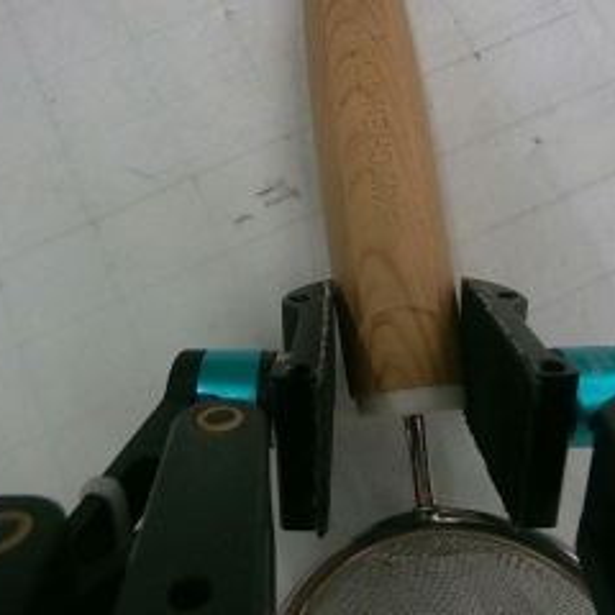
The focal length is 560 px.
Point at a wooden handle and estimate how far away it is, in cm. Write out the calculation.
Pixel: (372, 134)
Edge pixels: (326, 211), (438, 196)
Span in the image = sqrt((438 - 326)^2 + (211 - 196)^2) = 113 px
Actual span: about 2.2 cm
Distance = focal length * actual span / span in the image = 560 * 2.2 / 113 = 10.9 cm
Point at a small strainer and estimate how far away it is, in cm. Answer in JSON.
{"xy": [444, 559], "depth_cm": 8.6}
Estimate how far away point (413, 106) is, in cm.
10.9
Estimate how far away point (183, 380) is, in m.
0.073
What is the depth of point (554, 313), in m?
0.117
